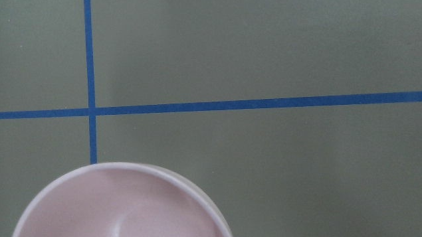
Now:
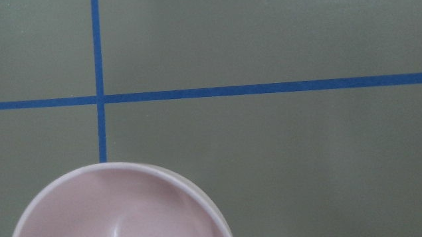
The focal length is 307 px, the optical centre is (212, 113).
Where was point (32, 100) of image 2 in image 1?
[29, 111]
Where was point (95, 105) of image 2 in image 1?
[87, 117]
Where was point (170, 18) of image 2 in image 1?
[157, 37]
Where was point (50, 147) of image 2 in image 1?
[45, 155]
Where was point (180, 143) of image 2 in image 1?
[165, 154]
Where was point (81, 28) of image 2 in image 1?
[75, 44]
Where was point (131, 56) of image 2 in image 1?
[121, 71]
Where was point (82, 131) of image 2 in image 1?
[74, 140]
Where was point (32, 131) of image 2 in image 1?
[28, 140]
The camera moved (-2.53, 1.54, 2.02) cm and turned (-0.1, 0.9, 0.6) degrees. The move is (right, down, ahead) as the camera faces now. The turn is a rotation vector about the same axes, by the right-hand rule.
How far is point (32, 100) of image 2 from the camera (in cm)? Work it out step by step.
Match in image 1: (29, 111)
Lens distortion: small
Corrected for the turn = (29, 111) rotated by (0.1, -0.9, -0.6) degrees = (22, 112)
Disparity in y = 112 − 100 = 12 px
Pixels from centre = 112 − 113 = -1 px
Depth = (focal length × move down − pixels from centre × move ahead) / disparity = (307 × 1.54 − (-1) × 2.02) / 12 = (472.78 − (-2.02)) / 12 = 474.8 / 12 = 39.6 cm
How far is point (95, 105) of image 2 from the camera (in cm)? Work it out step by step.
Match in image 1: (87, 117)
Lens distortion: small
Corrected for the turn = (87, 117) rotated by (0.1, -0.9, -0.6) degrees = (81, 118)
Disparity in x = 81 − 95 = -14 px
Pixels from centre = 81 − 212 = -131 px
Depth = (focal length × move right − pixels from centre × move ahead) / disparity = (307 × (-2.53) − (-131) × 2.02) / (-14) = (-776.71 − (-264.62)) / (-14) = -512.09 / (-14) = 36.6 cm
